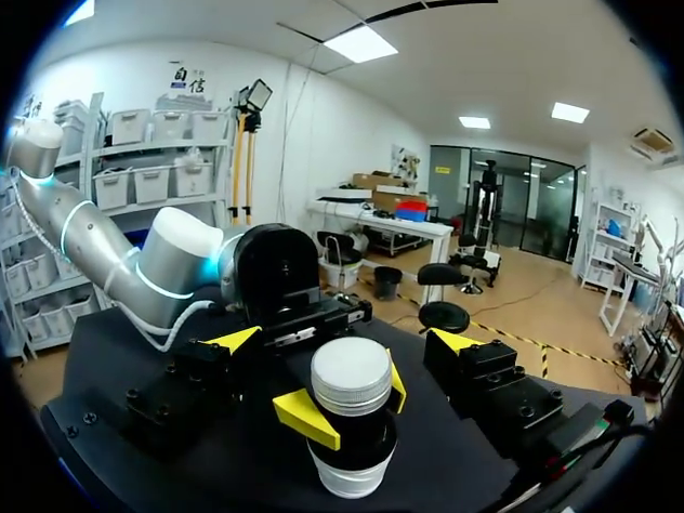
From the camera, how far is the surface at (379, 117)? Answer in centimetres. About 331.4 centimetres
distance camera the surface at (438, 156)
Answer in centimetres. About 492.5 centimetres
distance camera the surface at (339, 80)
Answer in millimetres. About 2514 millimetres
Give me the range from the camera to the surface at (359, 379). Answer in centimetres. About 9.3 centimetres
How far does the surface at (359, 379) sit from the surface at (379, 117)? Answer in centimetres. About 406.8 centimetres
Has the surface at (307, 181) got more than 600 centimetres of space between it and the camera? No
